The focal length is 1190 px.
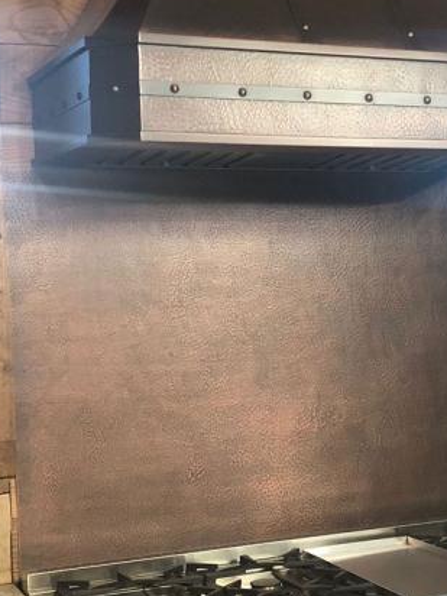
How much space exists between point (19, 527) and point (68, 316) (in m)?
0.45

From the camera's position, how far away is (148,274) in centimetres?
260

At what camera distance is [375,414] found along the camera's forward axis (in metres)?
2.78

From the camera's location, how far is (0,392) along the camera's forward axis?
2455 mm

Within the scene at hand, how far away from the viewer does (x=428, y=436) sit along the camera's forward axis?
9.29 feet

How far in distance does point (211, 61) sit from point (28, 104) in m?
0.64

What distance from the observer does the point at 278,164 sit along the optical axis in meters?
2.54

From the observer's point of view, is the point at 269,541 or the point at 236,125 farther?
the point at 269,541

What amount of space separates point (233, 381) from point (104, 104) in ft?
2.68

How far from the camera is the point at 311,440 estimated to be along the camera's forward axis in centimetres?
272

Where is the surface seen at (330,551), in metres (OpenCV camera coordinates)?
(0.24, 0.57, 2.66)

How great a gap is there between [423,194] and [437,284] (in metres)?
0.22

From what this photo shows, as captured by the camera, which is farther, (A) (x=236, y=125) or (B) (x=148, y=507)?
(B) (x=148, y=507)

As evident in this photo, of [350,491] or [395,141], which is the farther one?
[350,491]

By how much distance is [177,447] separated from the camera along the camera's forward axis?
2.61 metres

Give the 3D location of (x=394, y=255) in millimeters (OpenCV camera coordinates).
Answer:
(404, -101, 2812)

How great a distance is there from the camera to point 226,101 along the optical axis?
6.63 feet

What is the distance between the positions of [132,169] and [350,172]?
0.51 m

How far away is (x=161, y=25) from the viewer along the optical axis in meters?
1.98

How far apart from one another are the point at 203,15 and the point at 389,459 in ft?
4.01

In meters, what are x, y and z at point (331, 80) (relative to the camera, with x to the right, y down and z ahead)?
(0.19, -0.38, 2.08)
